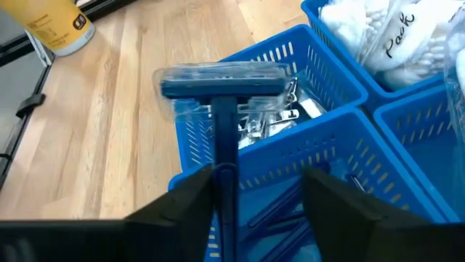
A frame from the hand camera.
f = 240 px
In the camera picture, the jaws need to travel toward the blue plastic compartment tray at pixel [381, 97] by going up.
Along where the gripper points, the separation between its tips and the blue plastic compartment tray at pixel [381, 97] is 68 mm.
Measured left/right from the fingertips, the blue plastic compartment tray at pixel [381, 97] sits 94 mm to the right.
